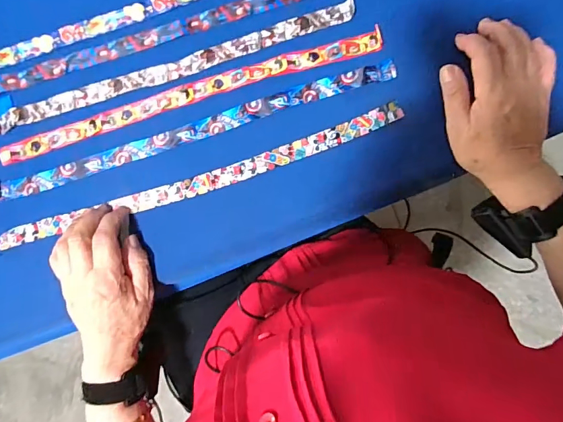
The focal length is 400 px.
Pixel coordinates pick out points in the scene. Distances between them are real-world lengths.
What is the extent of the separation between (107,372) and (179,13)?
0.39 m

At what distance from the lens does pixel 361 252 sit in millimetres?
488

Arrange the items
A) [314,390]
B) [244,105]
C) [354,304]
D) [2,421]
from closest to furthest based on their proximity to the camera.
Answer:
[314,390] → [354,304] → [244,105] → [2,421]

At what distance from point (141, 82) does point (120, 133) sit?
0.06 metres

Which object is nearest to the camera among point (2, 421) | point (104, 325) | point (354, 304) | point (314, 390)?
point (314, 390)

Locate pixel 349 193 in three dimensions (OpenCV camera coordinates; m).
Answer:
(0.078, -0.021, 0.461)

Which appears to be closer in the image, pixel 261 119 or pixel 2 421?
pixel 261 119

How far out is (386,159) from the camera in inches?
17.46

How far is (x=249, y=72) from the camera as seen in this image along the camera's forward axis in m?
0.43

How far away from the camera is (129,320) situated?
0.40m

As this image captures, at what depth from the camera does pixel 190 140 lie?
43.0cm

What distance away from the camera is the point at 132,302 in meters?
0.40

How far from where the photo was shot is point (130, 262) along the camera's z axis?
1.333 feet

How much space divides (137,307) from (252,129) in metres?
0.22

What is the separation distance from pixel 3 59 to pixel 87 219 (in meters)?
0.21

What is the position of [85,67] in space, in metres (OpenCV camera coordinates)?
(-0.217, -0.159, 0.432)

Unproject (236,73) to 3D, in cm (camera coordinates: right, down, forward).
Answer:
(-5.0, -15.2, 43.2)

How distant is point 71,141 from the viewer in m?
0.43

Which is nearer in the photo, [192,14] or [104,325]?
[104,325]

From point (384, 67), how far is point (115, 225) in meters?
0.32

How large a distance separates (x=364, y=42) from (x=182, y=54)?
19.8cm

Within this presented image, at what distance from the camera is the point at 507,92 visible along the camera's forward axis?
0.38 meters

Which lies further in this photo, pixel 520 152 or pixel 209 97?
pixel 209 97
